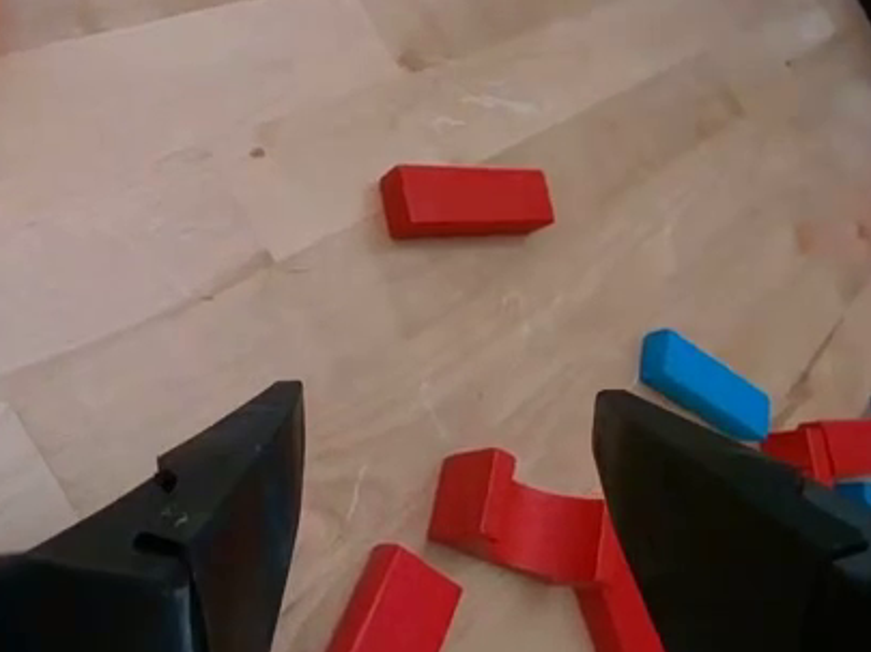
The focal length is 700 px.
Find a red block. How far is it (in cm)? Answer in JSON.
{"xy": [444, 201], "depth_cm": 27.0}
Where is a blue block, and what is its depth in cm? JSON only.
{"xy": [682, 373], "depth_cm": 31.8}
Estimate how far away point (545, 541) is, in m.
0.247
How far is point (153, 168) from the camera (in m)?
0.228
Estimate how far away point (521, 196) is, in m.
0.292
